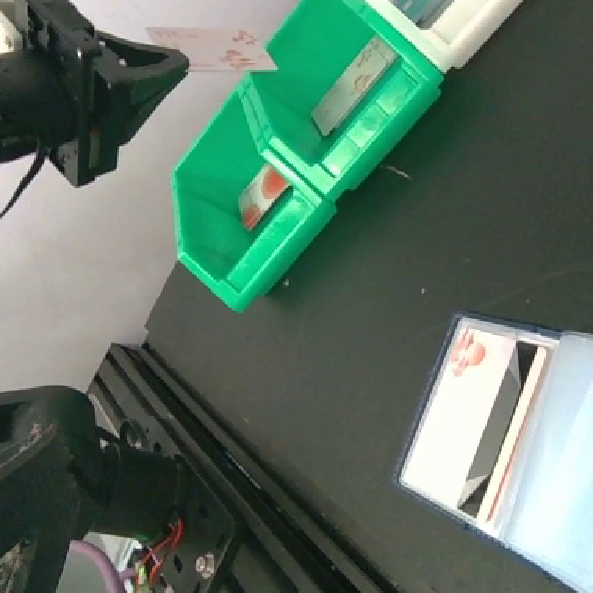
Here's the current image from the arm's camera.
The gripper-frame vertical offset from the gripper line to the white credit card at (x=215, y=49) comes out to 11 mm up.
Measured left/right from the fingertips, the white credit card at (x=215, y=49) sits 103 mm to the left.
